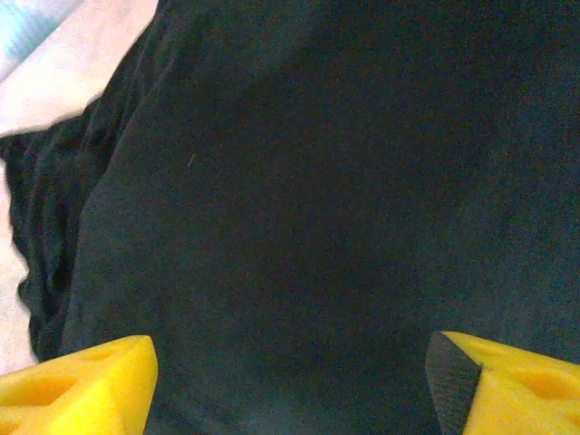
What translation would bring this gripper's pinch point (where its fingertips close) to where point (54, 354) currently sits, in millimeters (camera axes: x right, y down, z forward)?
(-274, 126, 324)

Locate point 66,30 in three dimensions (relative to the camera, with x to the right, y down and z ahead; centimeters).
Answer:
(-23.9, -20.5, 38.4)

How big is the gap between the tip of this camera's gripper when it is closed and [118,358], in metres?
0.041

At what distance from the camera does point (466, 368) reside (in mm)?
74

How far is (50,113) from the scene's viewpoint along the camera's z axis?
16.28 inches

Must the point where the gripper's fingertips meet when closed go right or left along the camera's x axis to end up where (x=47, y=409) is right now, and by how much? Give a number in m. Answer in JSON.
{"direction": "left", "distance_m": 0.041}

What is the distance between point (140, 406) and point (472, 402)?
75mm

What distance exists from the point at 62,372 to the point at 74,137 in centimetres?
36.5

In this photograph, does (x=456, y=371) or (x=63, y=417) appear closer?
(x=63, y=417)

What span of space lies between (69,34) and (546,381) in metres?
0.483

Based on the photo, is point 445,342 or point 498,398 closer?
point 498,398

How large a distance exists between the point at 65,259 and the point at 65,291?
0.037m

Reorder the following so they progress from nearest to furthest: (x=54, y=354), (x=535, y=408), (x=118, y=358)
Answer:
(x=535, y=408) < (x=118, y=358) < (x=54, y=354)

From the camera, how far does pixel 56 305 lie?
408 millimetres

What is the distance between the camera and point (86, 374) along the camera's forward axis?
0.070 meters

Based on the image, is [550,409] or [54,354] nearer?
[550,409]

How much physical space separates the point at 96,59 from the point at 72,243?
193mm

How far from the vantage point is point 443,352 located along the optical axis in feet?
0.274

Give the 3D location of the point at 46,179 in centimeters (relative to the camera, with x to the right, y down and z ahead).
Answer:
(-26.2, -4.3, 38.6)

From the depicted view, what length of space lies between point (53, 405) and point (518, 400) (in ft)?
0.256

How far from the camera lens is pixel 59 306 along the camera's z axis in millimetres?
403

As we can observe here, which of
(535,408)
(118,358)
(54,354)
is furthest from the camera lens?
(54,354)

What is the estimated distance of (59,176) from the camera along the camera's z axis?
37.4cm

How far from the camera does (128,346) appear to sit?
0.082 meters

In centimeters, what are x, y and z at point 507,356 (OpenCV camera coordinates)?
(4.7, 2.9, 7.4)

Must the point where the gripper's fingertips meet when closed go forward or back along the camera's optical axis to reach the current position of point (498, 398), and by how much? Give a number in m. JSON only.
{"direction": "back", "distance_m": 0.030}

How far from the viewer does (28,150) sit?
1.386 ft
